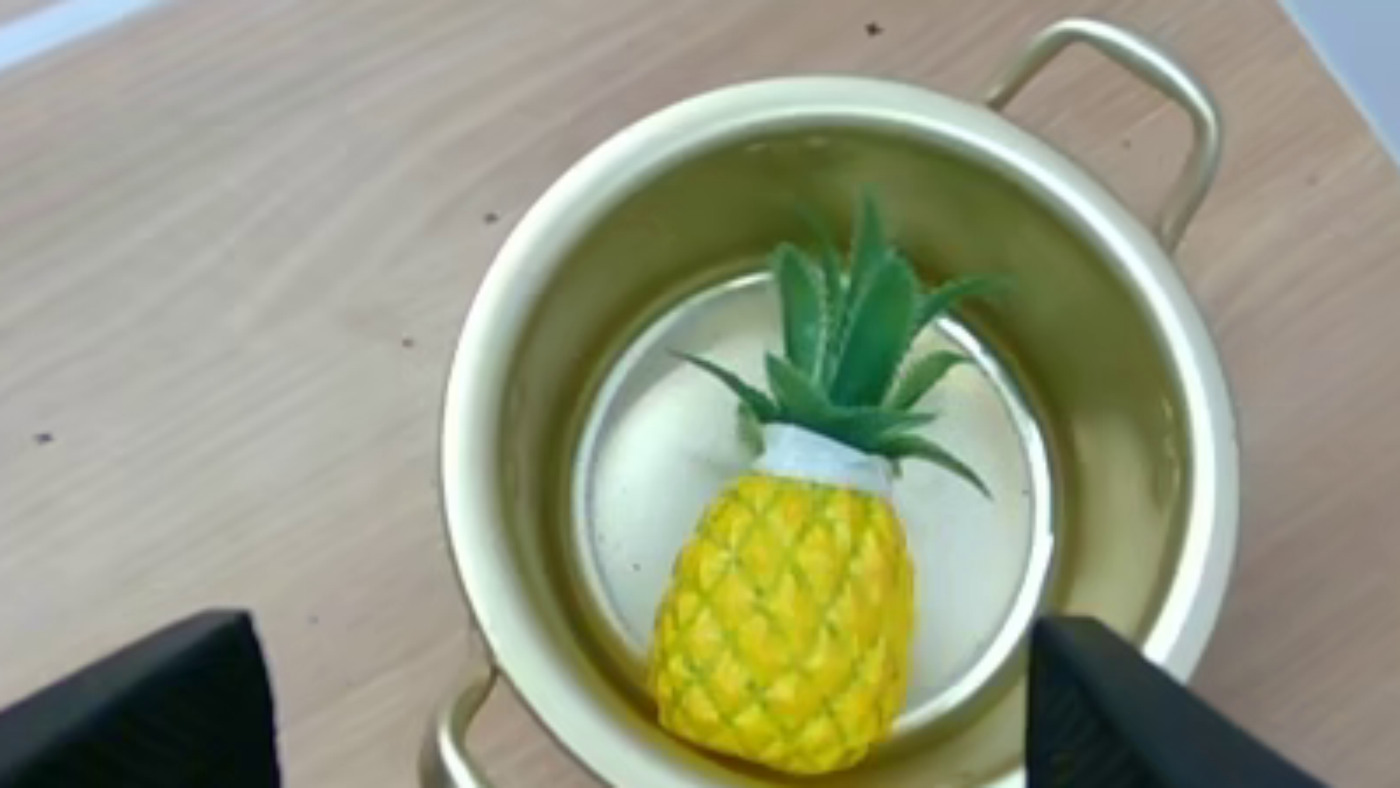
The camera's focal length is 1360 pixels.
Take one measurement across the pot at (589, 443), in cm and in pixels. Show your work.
Physical span ≈ 16.3 cm
Edge pixels: (450, 543), (1231, 401)
Span in the image = √((1231 - 450)² + (543 - 401)²) = 794 px
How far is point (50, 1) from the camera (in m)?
0.364
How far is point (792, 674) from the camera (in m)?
0.274
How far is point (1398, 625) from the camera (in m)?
0.351
